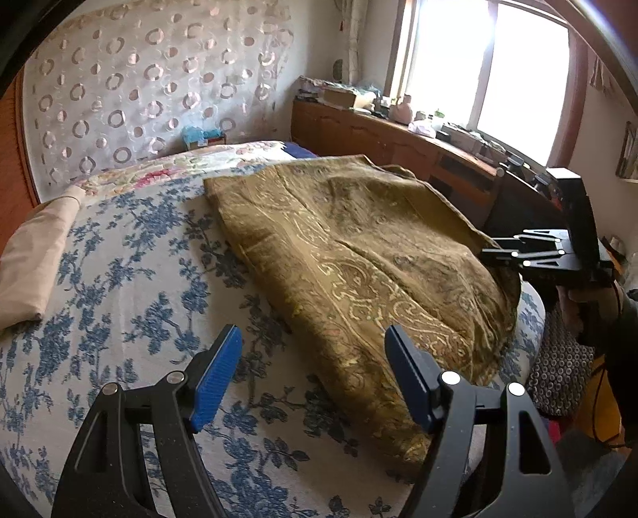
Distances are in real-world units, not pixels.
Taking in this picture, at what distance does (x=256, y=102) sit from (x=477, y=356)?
2.130m

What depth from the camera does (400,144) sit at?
4.154 ft

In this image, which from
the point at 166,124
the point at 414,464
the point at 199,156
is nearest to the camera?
the point at 414,464

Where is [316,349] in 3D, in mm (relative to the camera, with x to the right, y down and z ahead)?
(2, 44, 131)

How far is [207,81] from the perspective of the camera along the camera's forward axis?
130.5 centimetres

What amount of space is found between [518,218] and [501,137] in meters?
0.983

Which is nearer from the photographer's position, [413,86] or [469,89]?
[469,89]

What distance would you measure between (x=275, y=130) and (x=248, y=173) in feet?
6.234

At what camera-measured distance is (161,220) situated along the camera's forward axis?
234 mm

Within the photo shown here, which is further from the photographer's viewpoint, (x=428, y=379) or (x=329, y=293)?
(x=329, y=293)

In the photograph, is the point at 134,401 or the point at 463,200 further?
the point at 463,200

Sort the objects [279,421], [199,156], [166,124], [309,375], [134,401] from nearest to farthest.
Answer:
[134,401] → [279,421] → [309,375] → [199,156] → [166,124]

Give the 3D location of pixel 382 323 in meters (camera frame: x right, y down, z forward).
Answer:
(0.042, 0.032, 0.141)

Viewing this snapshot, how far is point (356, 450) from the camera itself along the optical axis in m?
0.108

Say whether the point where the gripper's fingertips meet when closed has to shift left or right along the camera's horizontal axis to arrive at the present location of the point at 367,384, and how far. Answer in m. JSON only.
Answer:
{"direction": "right", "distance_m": 0.028}

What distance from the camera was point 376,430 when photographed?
10.0 centimetres

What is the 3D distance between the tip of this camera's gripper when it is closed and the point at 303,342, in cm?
1.3

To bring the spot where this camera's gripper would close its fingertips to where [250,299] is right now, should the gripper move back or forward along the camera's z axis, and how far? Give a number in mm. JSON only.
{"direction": "forward", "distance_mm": 46}

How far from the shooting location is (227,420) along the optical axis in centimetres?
11.1

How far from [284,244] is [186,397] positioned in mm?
133

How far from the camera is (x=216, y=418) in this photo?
11.0cm

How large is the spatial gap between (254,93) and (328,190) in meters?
1.907

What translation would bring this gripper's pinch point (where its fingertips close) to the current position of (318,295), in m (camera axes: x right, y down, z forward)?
(0.004, -0.019, 0.020)

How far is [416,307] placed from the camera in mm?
154

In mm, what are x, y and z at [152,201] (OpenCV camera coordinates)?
(-204, -87, 260)

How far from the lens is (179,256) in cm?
19.8

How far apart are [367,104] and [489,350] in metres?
1.854
